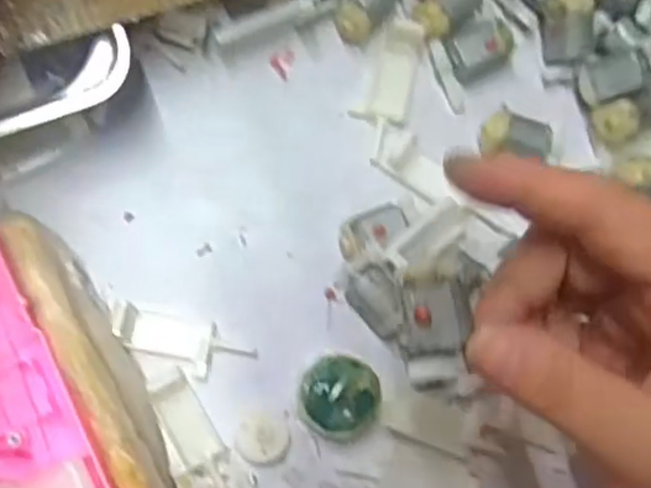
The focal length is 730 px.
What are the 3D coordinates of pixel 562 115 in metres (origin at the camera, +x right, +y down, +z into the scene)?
(0.106, -0.057, 0.336)

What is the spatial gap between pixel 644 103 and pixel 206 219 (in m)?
0.19

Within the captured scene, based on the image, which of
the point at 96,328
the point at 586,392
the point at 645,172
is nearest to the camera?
the point at 586,392

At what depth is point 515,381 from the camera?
0.654 ft

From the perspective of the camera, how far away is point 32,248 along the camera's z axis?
26.4 centimetres

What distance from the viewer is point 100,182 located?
0.30 m

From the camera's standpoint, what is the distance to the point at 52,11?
0.879 feet

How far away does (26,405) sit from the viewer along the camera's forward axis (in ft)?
0.85

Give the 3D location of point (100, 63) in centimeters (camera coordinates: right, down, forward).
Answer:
(-8.6, -6.8, 27.8)

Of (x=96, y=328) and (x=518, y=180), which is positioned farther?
(x=96, y=328)

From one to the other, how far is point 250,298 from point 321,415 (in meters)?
0.06

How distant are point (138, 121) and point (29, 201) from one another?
57 mm

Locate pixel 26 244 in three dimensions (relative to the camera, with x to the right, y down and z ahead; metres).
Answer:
(-0.110, 0.000, 0.264)

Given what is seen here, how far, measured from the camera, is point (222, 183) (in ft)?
1.03

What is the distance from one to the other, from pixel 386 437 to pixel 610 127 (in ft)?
0.54

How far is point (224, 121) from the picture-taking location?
318 mm

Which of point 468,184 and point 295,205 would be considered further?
point 295,205

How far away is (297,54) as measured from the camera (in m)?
0.33

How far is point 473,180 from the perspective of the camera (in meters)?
0.20

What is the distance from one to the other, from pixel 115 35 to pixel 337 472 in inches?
7.70

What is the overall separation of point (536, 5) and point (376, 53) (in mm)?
73

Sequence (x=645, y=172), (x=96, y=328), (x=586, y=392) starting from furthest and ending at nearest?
(x=645, y=172), (x=96, y=328), (x=586, y=392)

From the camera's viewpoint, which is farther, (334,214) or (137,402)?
(334,214)
